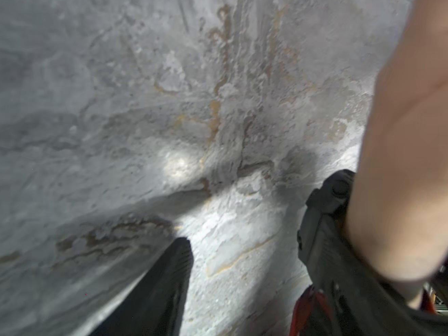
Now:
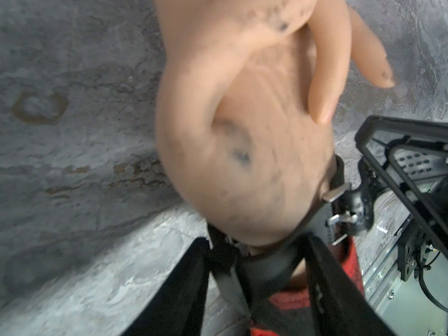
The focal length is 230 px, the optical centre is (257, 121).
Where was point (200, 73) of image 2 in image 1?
moved
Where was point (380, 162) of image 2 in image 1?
moved
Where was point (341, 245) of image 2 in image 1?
moved
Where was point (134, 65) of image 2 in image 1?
[78, 111]
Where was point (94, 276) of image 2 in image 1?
out of view
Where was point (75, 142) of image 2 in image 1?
out of view
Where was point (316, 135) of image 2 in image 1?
moved
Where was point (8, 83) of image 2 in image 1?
out of view
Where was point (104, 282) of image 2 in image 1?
out of view
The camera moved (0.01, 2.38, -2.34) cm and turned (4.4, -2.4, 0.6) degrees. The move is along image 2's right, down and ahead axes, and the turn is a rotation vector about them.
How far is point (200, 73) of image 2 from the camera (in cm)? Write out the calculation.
In image 1: it moved, so can't triangulate
Estimated depth ≈ 5.6 cm
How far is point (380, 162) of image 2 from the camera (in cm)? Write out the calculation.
In image 1: it moved, so can't triangulate
Estimated depth ≈ 11.9 cm
